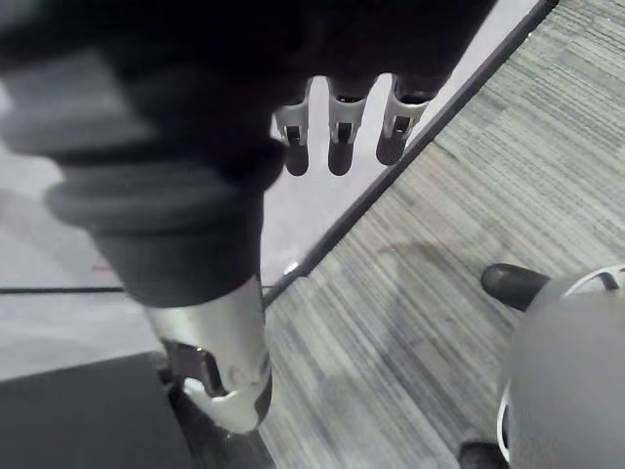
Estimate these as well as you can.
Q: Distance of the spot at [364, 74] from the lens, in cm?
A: Approximately 5.8 cm
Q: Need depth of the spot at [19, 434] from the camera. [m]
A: Approximately 0.399 m
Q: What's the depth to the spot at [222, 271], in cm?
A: Approximately 6.4 cm
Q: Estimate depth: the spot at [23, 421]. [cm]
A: Approximately 41.2 cm
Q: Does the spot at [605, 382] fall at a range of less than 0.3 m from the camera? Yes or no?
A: Yes
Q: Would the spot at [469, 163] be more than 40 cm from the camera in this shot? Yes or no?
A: Yes
